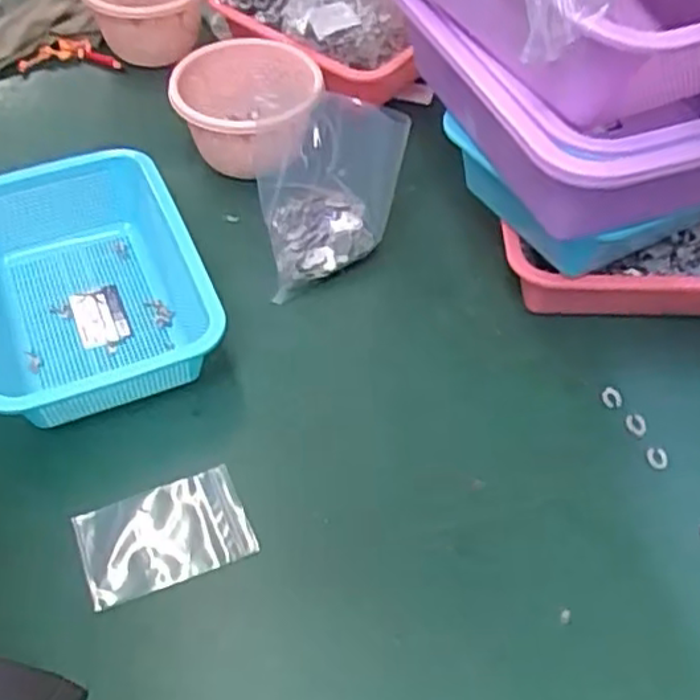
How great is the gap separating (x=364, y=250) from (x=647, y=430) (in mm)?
287

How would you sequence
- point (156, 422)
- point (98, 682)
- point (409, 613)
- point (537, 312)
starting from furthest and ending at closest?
point (537, 312) > point (156, 422) > point (409, 613) > point (98, 682)

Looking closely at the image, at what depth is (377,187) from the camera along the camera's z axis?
690 mm

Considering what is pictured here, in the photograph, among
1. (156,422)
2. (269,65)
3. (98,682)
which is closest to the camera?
(98,682)

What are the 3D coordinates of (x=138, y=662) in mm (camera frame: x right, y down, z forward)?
(-143, 211, 492)

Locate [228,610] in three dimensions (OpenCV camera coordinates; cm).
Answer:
(-8.6, 18.4, 51.9)

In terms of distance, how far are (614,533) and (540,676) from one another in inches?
4.73

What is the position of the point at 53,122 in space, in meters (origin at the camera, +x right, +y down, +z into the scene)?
(-0.337, -0.257, 0.859)

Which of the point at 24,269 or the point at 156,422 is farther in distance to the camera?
the point at 24,269

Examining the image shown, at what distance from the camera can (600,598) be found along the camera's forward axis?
1.744 ft

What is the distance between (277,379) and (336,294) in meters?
0.120

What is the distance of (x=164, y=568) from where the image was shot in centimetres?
52.5

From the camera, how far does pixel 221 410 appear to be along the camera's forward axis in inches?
24.27

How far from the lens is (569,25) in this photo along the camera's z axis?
0.422m

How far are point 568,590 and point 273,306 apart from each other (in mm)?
349

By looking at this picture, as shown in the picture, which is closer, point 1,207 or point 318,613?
point 318,613

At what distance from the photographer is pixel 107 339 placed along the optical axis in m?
0.650

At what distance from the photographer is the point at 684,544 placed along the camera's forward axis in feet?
1.827

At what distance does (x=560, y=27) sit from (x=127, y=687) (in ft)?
1.562

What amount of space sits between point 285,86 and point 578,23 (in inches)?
16.16

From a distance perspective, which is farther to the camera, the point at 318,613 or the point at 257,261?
the point at 257,261

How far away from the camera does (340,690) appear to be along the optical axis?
504mm

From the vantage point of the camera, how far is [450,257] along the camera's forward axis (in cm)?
72.4
